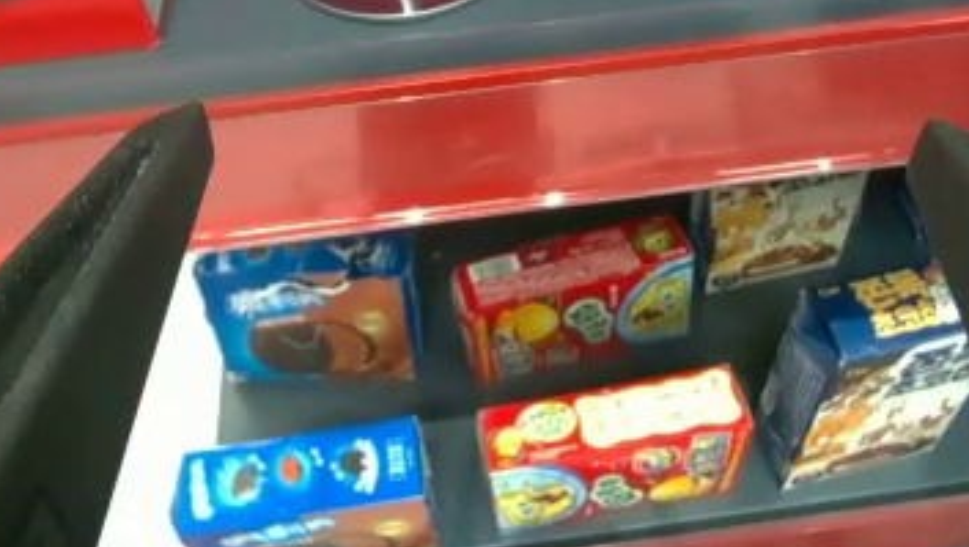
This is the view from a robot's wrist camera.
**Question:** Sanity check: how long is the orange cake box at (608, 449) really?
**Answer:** approximately 13.2 cm

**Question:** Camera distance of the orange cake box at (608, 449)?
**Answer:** approximately 44.3 cm

